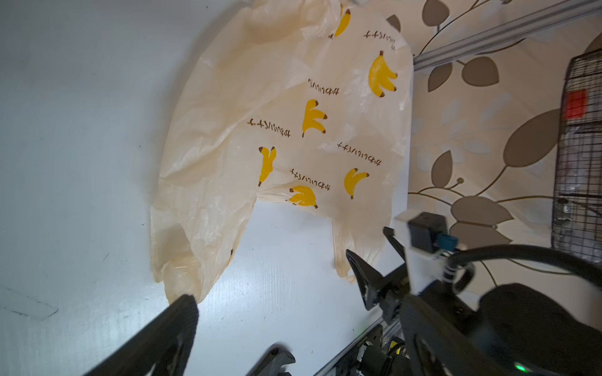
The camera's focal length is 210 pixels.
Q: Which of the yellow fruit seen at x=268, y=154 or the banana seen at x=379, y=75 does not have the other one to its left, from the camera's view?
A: The yellow fruit.
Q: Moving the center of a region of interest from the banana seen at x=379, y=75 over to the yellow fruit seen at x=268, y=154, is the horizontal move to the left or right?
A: Left.
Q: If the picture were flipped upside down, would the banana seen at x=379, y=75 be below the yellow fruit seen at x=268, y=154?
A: Yes.
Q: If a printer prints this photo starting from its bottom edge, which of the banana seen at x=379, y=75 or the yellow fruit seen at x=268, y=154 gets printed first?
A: The yellow fruit.
